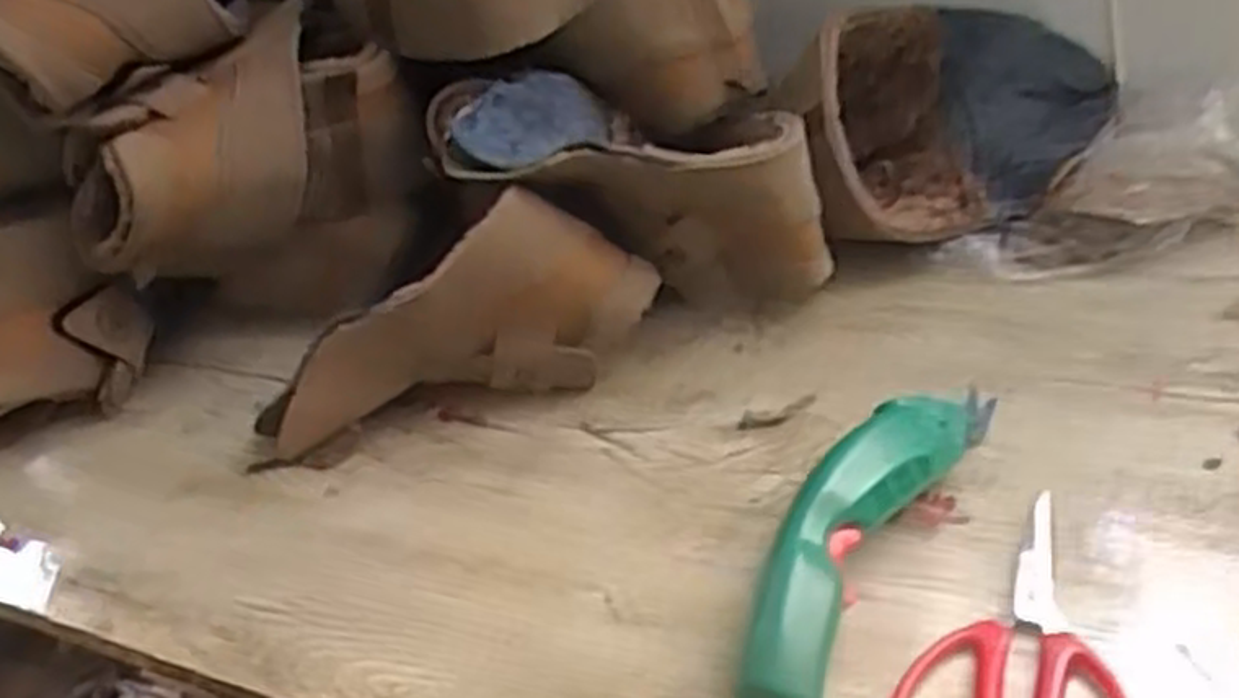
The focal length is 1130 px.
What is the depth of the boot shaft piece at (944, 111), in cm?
77.2
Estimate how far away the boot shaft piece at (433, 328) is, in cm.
66.6
